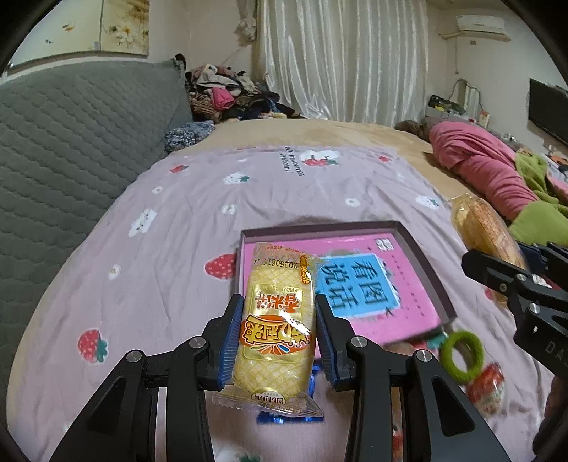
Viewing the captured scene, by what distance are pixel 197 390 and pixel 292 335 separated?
2.24 inches

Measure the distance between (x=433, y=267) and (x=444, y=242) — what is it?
97mm

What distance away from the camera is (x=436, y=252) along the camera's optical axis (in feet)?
1.172

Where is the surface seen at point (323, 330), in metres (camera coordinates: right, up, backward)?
(0.018, -0.037, -0.087)

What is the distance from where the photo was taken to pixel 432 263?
337mm

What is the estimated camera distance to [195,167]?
2.151 ft

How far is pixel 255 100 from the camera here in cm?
149.5

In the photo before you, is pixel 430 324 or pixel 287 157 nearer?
pixel 430 324

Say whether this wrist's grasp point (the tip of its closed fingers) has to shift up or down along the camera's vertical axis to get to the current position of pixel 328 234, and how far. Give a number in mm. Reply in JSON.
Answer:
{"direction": "up", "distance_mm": 52}

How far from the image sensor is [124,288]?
298 millimetres

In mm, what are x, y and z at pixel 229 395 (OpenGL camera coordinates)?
(-28, -82, -96)

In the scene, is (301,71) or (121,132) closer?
(121,132)

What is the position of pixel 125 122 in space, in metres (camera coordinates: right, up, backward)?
(-0.634, 0.496, -0.629)

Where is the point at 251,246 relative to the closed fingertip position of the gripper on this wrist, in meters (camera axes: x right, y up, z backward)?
(-0.051, 0.030, -0.249)

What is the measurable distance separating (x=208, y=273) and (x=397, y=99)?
9.999 feet

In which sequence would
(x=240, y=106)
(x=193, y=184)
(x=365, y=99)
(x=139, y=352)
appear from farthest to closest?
1. (x=365, y=99)
2. (x=240, y=106)
3. (x=193, y=184)
4. (x=139, y=352)

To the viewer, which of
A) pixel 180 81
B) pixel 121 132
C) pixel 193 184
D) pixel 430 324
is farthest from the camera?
pixel 180 81

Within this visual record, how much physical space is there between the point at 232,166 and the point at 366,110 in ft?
7.802

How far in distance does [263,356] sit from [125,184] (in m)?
0.847

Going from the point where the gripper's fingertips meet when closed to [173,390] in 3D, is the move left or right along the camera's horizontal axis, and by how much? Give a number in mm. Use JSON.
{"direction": "left", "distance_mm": 31}

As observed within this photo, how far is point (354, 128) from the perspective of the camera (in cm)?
116.0

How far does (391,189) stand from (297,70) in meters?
2.111

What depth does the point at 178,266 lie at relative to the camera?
0.346m

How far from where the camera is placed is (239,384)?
0.086m

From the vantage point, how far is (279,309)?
0.107 metres

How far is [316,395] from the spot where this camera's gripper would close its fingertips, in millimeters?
163

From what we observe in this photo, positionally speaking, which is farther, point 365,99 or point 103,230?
point 365,99
